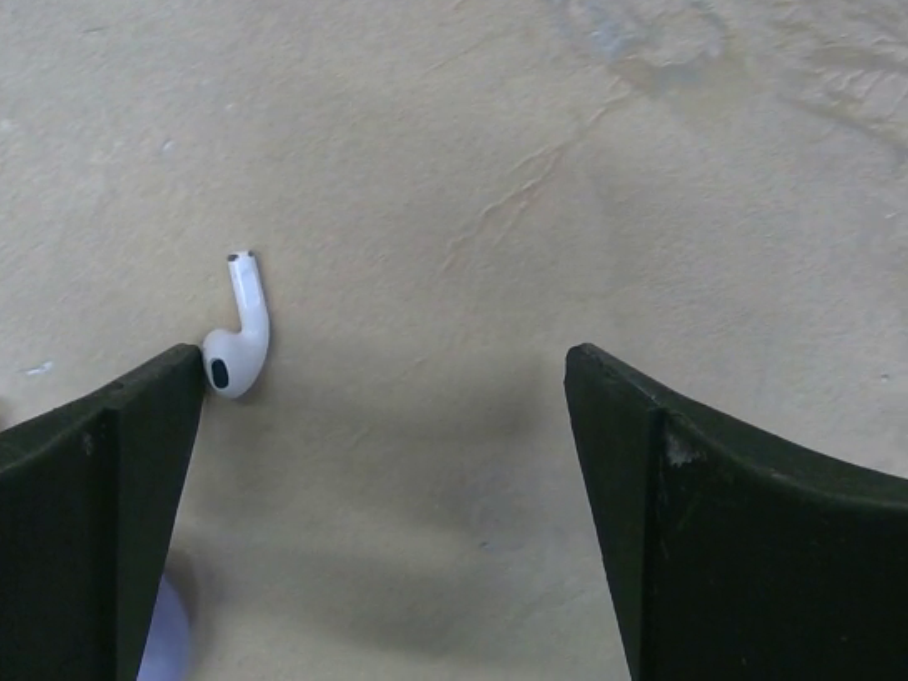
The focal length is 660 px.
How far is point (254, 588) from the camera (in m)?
0.16
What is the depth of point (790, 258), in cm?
16.8
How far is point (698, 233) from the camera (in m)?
0.16
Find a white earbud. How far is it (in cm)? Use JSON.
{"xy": [235, 357], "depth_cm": 15.1}
